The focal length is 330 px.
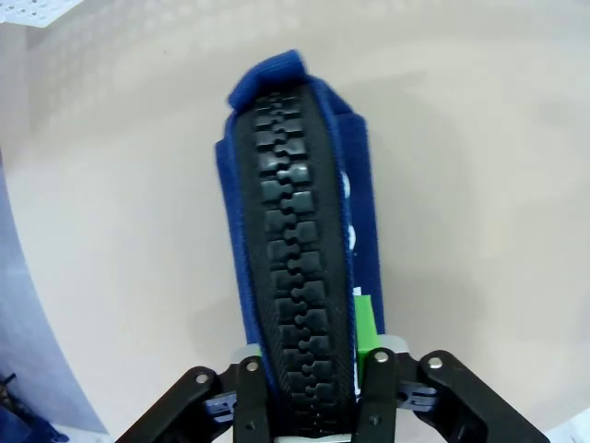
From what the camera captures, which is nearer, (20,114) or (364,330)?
(364,330)

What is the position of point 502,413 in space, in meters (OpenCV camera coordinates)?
(0.057, 0.051, 0.069)

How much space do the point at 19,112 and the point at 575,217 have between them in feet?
1.306

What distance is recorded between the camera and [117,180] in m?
0.182

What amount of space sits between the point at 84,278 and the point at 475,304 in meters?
0.258

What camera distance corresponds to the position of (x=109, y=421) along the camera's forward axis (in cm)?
22.9

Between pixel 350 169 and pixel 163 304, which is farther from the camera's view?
pixel 163 304

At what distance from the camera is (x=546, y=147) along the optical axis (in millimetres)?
158

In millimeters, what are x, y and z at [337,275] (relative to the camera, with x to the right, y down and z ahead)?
(10, 12, 82)

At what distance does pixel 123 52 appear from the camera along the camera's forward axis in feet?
0.542

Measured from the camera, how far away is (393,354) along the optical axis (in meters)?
0.100

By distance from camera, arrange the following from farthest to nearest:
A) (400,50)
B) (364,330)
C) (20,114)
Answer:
(20,114) → (400,50) → (364,330)

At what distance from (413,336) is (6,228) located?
1.877m

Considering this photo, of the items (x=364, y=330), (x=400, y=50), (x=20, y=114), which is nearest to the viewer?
(x=364, y=330)

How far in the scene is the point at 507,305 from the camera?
0.592 feet

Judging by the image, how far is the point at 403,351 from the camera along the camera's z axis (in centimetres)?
11.2

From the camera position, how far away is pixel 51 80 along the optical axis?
6.72 inches

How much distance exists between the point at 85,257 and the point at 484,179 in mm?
255

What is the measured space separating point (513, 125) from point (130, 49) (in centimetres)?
23.0

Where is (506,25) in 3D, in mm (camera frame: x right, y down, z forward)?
(125, -120, 145)

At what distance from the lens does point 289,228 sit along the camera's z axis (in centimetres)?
8.1

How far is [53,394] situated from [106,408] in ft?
6.637

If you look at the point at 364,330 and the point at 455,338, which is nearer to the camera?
the point at 364,330
